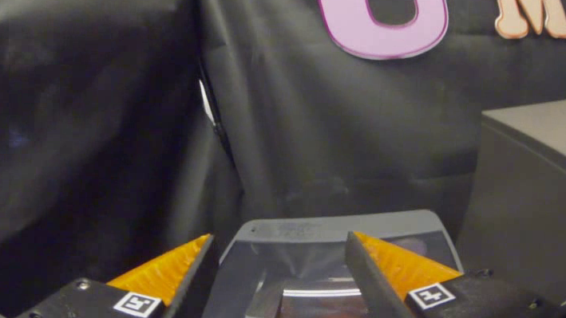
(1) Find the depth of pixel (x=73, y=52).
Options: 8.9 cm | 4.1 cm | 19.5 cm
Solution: 19.5 cm
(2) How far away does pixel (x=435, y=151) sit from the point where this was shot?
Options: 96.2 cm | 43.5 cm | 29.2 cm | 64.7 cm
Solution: 29.2 cm
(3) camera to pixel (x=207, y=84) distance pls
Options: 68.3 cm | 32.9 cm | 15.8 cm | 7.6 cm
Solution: 32.9 cm
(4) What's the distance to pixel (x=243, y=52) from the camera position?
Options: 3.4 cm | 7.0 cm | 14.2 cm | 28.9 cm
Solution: 28.9 cm
